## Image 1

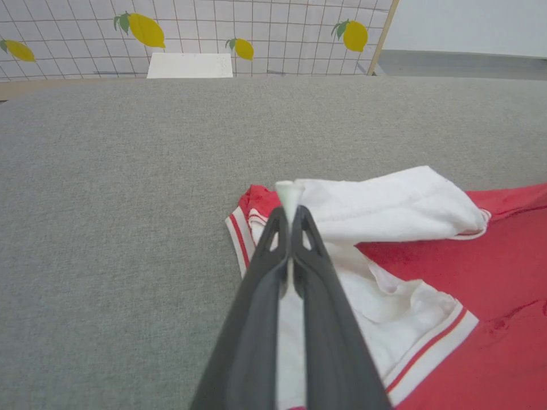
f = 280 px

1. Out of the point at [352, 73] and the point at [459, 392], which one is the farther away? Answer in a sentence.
Looking at the point at [352, 73] and the point at [459, 392], the one further back is the point at [352, 73].
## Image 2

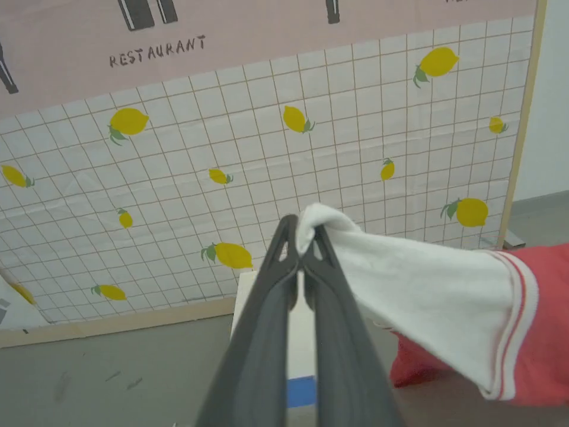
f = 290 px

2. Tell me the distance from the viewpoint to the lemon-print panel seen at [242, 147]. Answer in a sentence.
From where the picture was taken, the lemon-print panel seen at [242, 147] is about 544 mm away.
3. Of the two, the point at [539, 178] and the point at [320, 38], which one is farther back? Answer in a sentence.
Of the point at [539, 178] and the point at [320, 38], the one with the larger depth is the point at [539, 178].
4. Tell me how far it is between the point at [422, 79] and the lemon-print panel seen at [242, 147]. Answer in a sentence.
The point at [422, 79] and the lemon-print panel seen at [242, 147] are 342 mm apart.
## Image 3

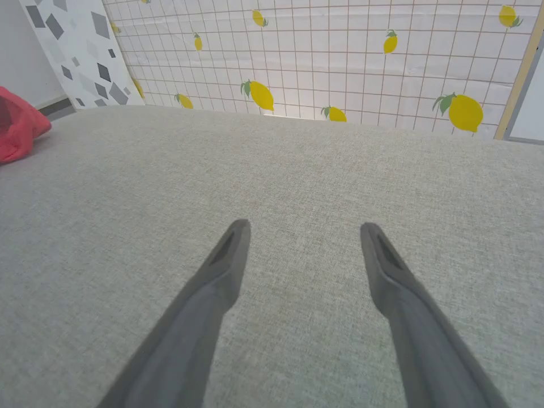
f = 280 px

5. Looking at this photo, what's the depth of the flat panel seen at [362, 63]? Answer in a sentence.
The flat panel seen at [362, 63] is at a depth of 646 mm.
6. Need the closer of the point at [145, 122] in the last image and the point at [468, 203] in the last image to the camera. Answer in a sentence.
Depth-wise, of the point at [145, 122] in the last image and the point at [468, 203] in the last image, the nearer is the point at [468, 203] in the last image.
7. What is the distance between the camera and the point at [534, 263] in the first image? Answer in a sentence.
The distance between the lens and the point at [534, 263] in the first image is 216 mm.
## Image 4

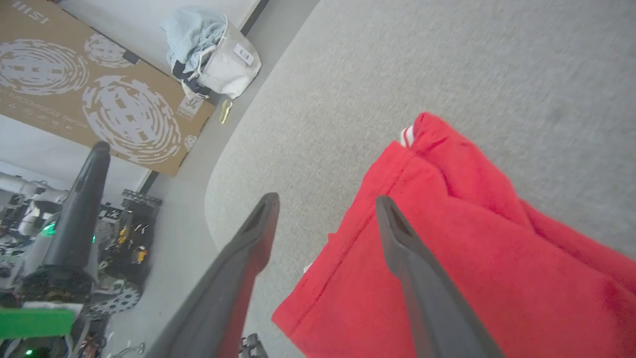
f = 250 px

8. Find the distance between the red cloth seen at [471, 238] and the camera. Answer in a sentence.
From the lens, the red cloth seen at [471, 238] is about 129 mm away.
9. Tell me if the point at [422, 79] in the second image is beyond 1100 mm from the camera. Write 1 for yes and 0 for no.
0
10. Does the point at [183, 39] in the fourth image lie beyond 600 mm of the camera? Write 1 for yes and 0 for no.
1
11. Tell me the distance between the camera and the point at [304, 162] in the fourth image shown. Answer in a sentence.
Judging by eye, the point at [304, 162] in the fourth image shown is 254 mm from the camera.
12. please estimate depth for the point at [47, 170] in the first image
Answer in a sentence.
The photo places the point at [47, 170] in the first image at a depth of 247 mm.
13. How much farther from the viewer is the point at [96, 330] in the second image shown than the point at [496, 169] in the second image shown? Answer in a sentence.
The range offset of the point at [96, 330] in the second image shown beyond the point at [496, 169] in the second image shown is 191 mm.
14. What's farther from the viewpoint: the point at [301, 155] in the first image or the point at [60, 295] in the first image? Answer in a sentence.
Between the point at [301, 155] in the first image and the point at [60, 295] in the first image, the more distant from the lens is the point at [301, 155] in the first image.
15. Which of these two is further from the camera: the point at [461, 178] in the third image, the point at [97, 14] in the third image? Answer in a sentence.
Of the pair the point at [461, 178] in the third image and the point at [97, 14] in the third image, the one farther out is the point at [97, 14] in the third image.
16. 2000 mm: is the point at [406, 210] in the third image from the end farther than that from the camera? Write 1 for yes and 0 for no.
0
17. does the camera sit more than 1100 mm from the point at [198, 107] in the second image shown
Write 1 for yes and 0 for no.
0
